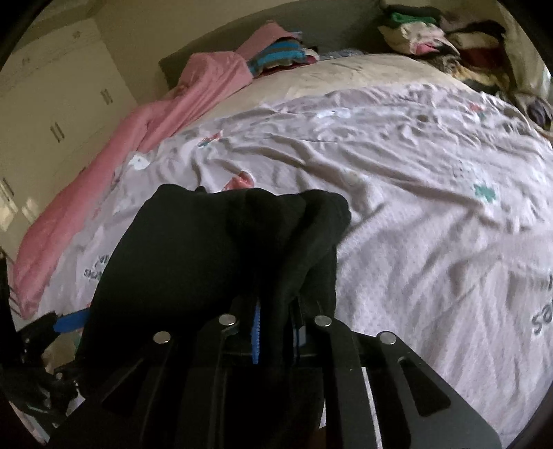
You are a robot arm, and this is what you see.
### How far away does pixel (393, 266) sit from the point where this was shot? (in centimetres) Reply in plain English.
Relative to the camera, pixel (393, 266) sits at a depth of 12.9 cm.

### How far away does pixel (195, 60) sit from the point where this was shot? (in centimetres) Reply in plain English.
Relative to the camera, pixel (195, 60) sits at a depth of 96.0 cm.

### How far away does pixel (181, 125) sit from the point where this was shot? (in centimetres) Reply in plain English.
Relative to the camera, pixel (181, 125) sits at a depth of 77.8 cm.

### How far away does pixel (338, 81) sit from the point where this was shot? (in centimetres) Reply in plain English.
Relative to the camera, pixel (338, 81) sits at a depth of 56.8 cm.

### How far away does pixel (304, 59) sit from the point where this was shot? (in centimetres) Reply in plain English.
Relative to the camera, pixel (304, 59) sits at a depth of 107.1 cm.

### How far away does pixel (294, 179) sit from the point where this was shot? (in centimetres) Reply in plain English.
Relative to the camera, pixel (294, 179) sits at a depth of 23.2 cm.

